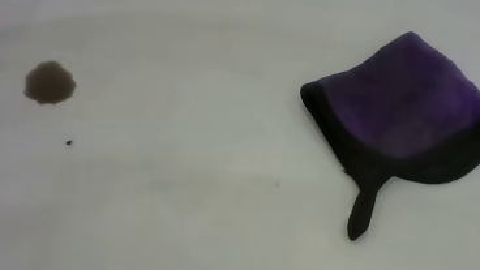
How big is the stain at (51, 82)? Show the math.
Physical size ≈ 3.3 cm
Opposite edges: (34, 100), (65, 69)
Size in pixels = sqrt((65 - 34)^2 + (100 - 69)^2) = 44 px
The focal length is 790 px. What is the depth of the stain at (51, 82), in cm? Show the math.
Depth = focal length * physical size / size in pixels = 790 * 3.3 / 44 = 59.2 cm
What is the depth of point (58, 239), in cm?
52.7
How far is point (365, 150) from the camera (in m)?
0.56
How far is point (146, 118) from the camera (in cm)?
58.2
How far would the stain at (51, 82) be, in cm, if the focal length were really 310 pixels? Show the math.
Depth = focal length * physical size / size in pixels = 310 * 3.3 / 44 = 23.2 cm
